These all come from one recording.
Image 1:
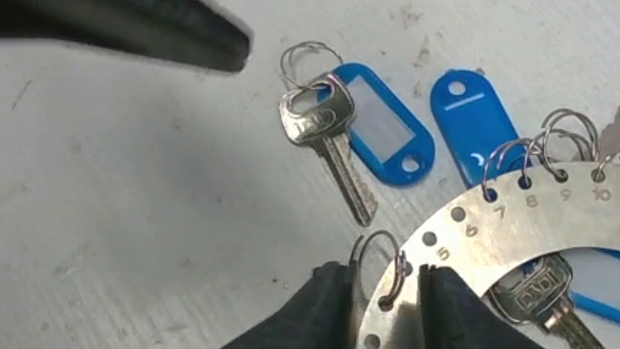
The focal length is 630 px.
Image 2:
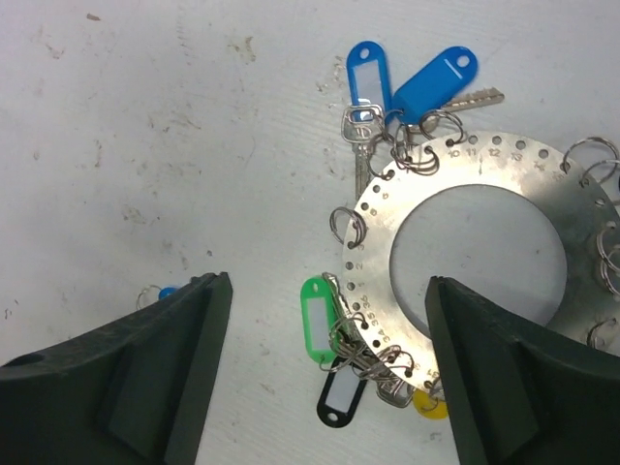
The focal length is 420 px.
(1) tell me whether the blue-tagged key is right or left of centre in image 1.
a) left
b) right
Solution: b
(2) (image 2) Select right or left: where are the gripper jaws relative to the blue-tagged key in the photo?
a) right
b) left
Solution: b
